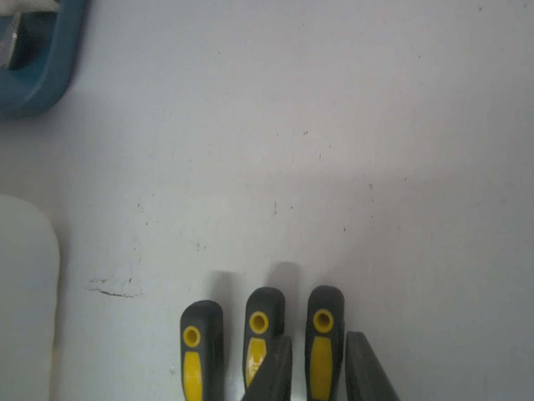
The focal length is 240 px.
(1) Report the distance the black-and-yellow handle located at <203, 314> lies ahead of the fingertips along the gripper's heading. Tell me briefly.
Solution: I'd say 0.3 in.
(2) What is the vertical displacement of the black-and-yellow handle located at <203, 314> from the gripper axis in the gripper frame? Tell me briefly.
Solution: Looks like 0.2 in up.
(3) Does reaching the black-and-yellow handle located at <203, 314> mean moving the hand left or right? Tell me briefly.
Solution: Confirmed: left.
